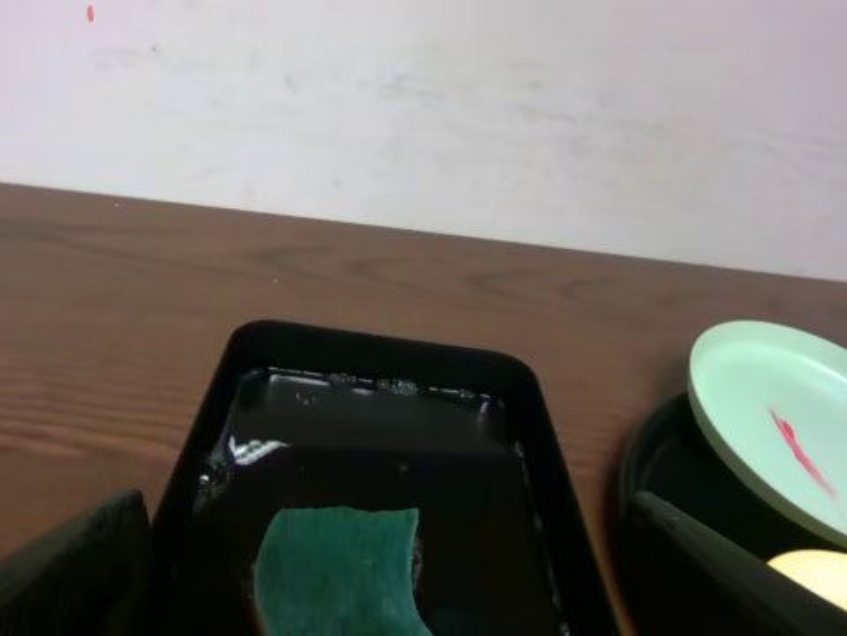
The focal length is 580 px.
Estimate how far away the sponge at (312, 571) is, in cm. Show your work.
Physical size ≈ 7.0 cm
Edge pixels: (254, 571), (412, 571)
Size in pixels = 412 - 254 = 158 px
Depth = focal length * physical size / size in pixels = 580 * 7.0 / 158 = 25.7 cm
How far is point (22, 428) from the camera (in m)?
0.30
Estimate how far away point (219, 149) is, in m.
0.53
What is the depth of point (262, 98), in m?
0.51
